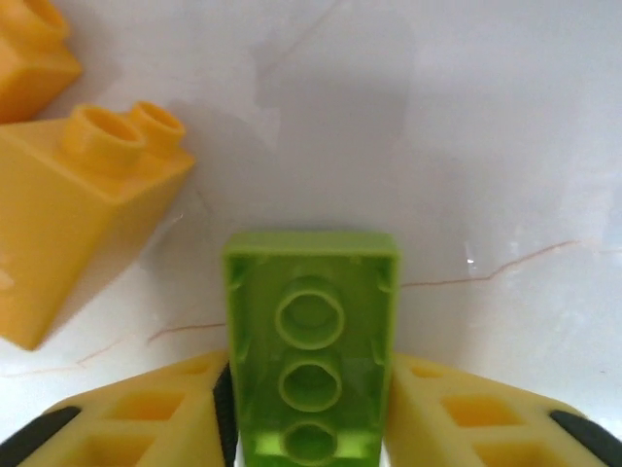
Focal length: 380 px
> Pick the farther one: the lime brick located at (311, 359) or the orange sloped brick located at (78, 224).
lime brick
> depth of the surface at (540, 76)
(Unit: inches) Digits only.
2.7
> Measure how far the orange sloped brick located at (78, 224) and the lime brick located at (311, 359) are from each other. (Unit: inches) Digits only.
1.9
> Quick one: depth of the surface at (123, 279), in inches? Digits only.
3.4
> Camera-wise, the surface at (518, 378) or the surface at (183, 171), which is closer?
surface at (183, 171)
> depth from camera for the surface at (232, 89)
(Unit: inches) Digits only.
2.8
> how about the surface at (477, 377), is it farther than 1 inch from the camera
yes
